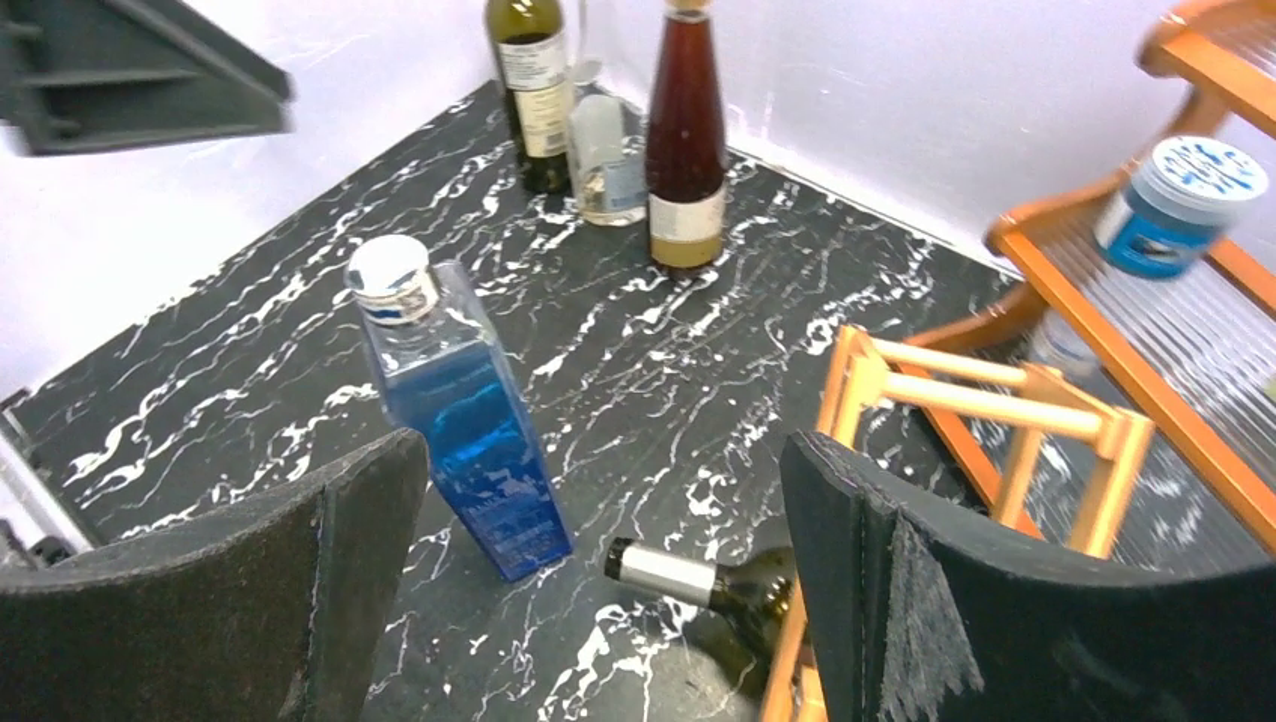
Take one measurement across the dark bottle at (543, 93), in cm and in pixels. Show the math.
Real span ≈ 6.5 cm
Endpoints: (506, 98), (569, 91)
Span in pixels = √((569 - 506)² + (98 - 91)²) = 63 px
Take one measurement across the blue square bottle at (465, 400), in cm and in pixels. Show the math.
Real span ≈ 5.5 cm
Endpoints: (402, 426), (515, 380)
Span in pixels = √((515 - 402)² + (426 - 380)²) = 122 px
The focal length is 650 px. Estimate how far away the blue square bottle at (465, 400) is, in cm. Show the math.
Distance from the camera = focal length · real span / span in pixels = 650 · 5.5 / 122 = 29.3 cm
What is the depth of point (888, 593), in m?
0.091
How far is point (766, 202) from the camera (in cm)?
71.8
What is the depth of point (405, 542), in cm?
13.7
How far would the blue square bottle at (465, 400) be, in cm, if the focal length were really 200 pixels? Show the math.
Distance from the camera = focal length · real span / span in pixels = 200 · 5.5 / 122 = 9.0 cm
